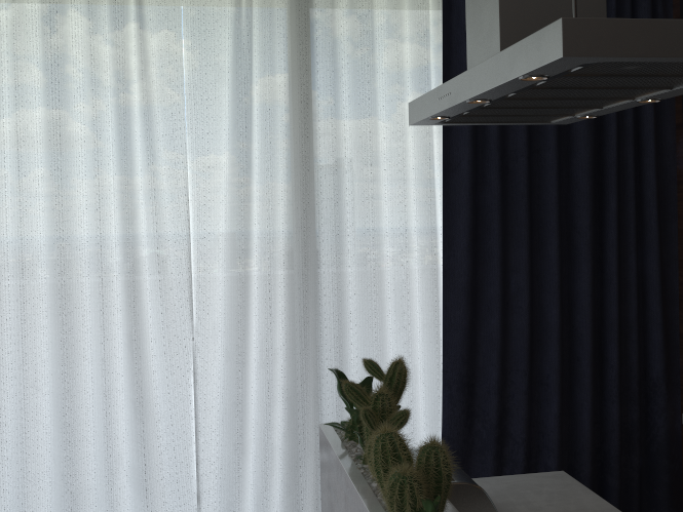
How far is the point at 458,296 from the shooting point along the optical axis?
3.39m

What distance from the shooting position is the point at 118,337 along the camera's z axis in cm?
330

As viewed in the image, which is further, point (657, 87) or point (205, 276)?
point (205, 276)

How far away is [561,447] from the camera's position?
3.45m

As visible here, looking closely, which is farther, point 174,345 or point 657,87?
point 174,345

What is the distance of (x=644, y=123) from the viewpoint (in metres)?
3.49

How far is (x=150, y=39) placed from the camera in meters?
3.27

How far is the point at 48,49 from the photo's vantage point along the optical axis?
10.4 ft

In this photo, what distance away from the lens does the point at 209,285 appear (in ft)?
10.9

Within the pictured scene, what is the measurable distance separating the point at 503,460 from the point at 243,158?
4.94 feet

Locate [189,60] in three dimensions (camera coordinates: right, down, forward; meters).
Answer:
(-0.55, -0.71, 3.29)

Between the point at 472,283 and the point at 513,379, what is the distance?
40 cm

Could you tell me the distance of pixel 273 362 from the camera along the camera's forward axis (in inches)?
132

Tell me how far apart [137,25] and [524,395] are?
197 centimetres

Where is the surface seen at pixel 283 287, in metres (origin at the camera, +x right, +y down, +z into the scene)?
(-0.21, 0.12, 3.40)

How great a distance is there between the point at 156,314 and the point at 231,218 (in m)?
0.44

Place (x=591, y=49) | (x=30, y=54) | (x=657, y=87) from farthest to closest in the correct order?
(x=30, y=54) → (x=657, y=87) → (x=591, y=49)

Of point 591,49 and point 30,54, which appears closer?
point 591,49

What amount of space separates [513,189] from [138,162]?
4.58 feet

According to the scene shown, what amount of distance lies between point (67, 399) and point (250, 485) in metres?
0.73

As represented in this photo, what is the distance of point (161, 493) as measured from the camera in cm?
334

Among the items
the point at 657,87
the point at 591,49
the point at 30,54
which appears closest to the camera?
the point at 591,49

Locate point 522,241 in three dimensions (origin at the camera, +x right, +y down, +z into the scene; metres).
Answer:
(0.69, -0.05, 3.41)
